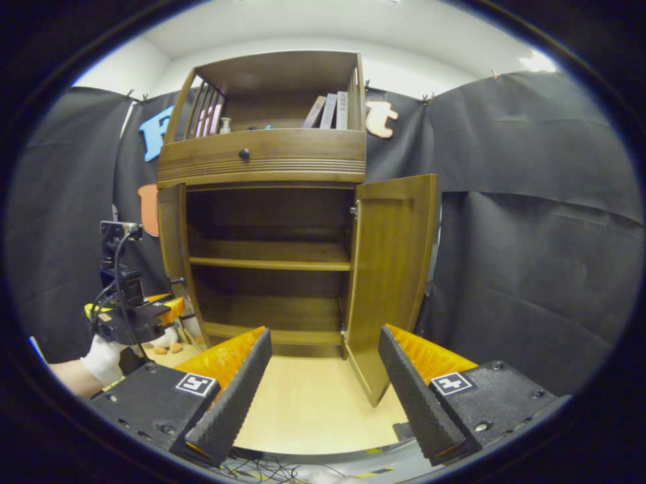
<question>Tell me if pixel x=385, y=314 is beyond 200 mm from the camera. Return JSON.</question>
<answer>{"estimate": true}</answer>
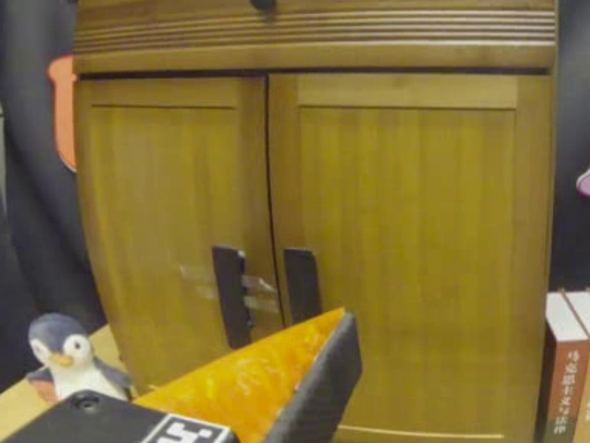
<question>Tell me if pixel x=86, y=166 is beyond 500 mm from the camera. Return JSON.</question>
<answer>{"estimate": true}</answer>
